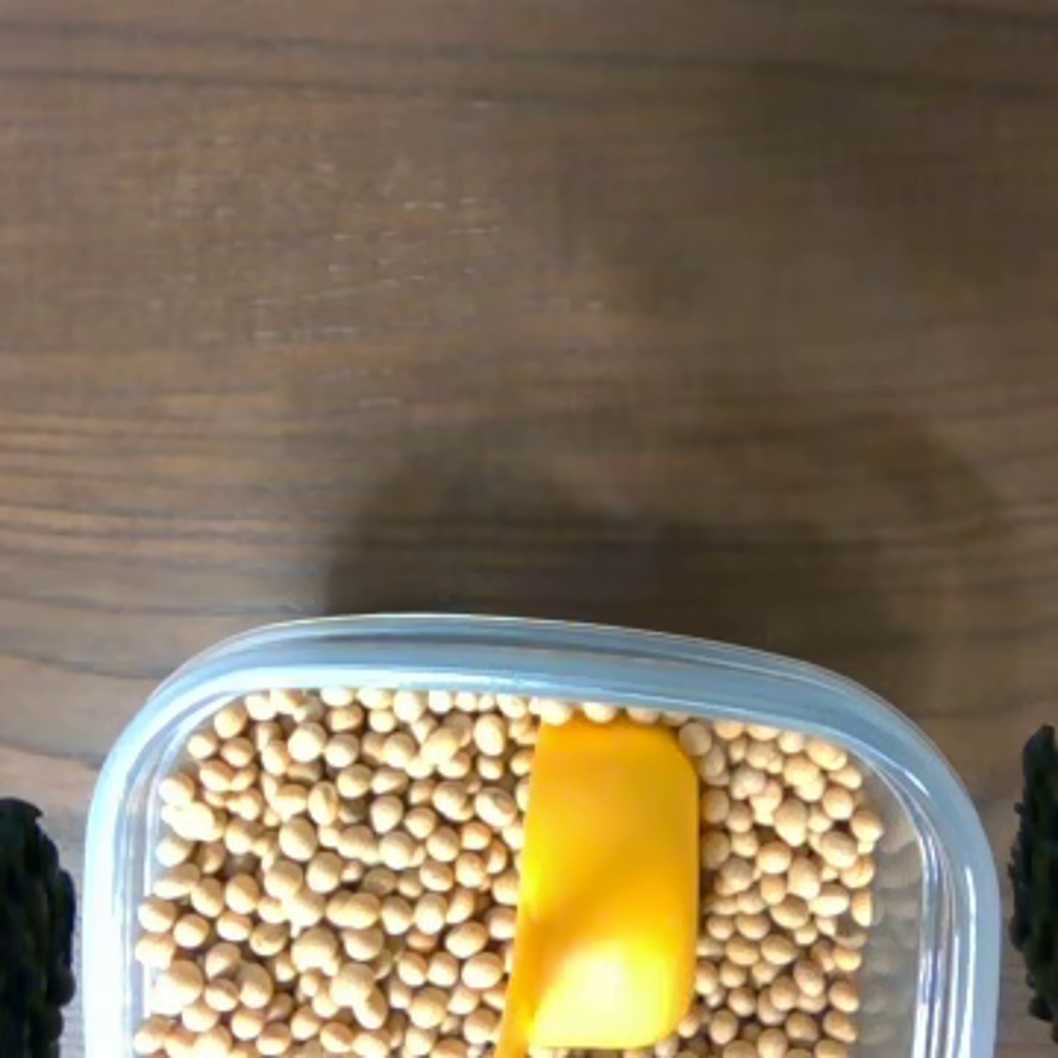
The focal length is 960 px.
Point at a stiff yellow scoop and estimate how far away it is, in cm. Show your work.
Pixel: (606, 886)
Opposite edges: (523, 884), (698, 905)
Span in pixels = sqrt((698 - 523)**2 + (905 - 884)**2) = 176 px
Physical span ~ 3.2 cm
Distance = focal length * physical span / span in pixels = 960 * 3.2 / 176 = 17.5 cm
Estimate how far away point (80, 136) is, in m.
0.24
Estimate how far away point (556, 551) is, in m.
0.23
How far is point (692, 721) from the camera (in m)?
0.18
